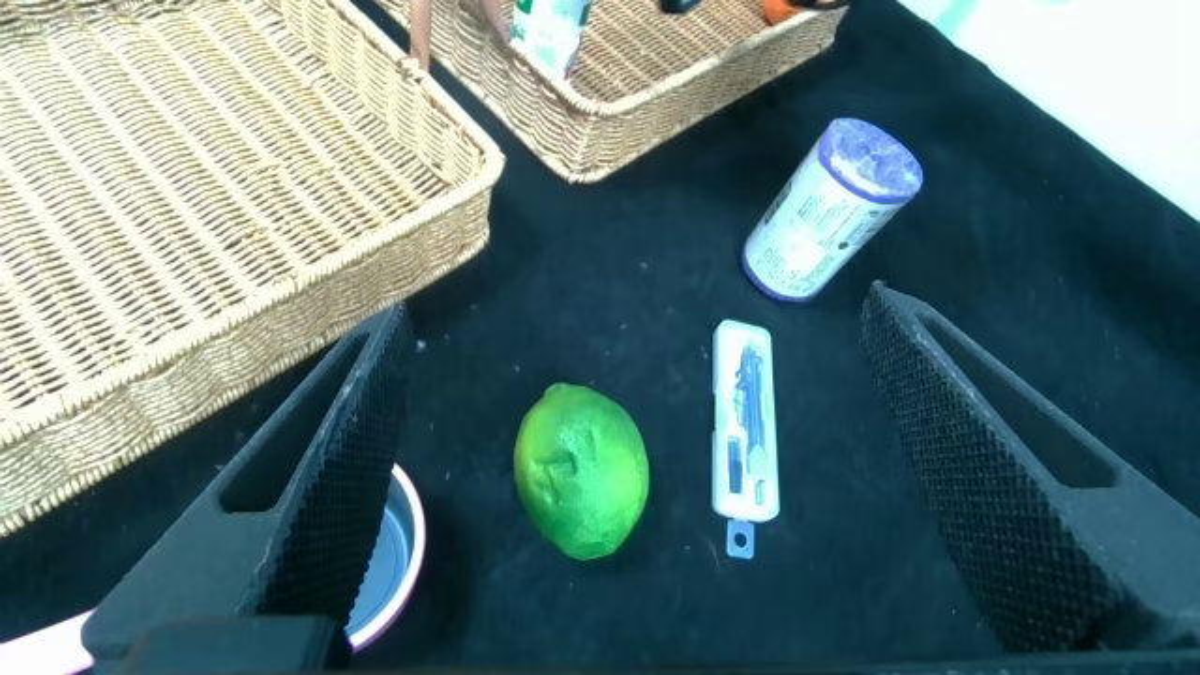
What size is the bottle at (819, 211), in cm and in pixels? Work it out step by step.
True span ≈ 12.2 cm
Endpoints: (752, 279), (893, 138)
Apparent span = √((893 - 752)² + (279 - 138)²) = 199 px
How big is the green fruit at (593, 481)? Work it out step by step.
True span ≈ 7.0 cm
Endpoints: (523, 421), (637, 518)
Apparent span = √((637 - 523)² + (518 - 421)²) = 150 px
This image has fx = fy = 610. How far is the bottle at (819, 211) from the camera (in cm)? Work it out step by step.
Depth = focal length × true span / apparent span = 610 × 12.2 / 199 = 37.4 cm
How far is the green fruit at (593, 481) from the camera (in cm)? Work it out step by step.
Depth = focal length × true span / apparent span = 610 × 7.0 / 150 = 28.5 cm
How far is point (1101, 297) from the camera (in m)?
0.518
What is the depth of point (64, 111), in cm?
35.5
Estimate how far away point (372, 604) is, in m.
0.274
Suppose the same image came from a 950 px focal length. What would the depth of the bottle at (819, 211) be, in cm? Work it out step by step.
Depth = focal length × true span / apparent span = 950 × 12.2 / 199 = 58.2 cm
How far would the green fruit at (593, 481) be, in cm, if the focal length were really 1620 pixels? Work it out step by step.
Depth = focal length × true span / apparent span = 1620 × 7.0 / 150 = 75.6 cm
